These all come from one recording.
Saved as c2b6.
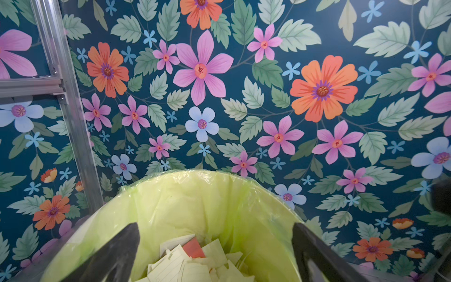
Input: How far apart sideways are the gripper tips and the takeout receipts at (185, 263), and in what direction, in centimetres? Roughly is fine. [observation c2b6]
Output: 6 cm to the left
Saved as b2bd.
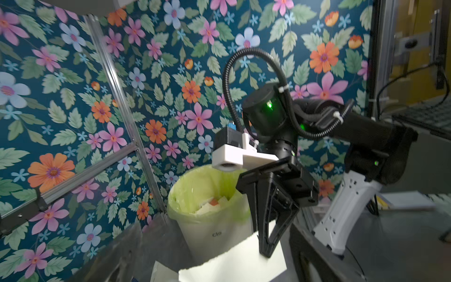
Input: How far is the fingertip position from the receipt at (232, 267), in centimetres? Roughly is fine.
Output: About 10 cm
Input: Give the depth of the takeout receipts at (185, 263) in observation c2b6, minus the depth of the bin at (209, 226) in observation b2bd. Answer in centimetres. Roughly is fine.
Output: -14 cm
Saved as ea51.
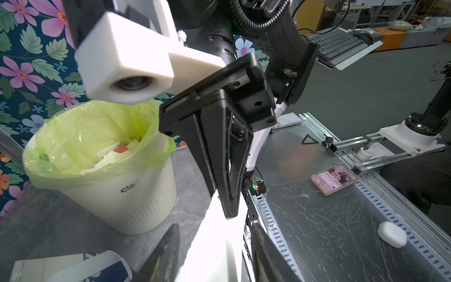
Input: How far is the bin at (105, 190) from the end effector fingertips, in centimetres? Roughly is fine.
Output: About 29 cm
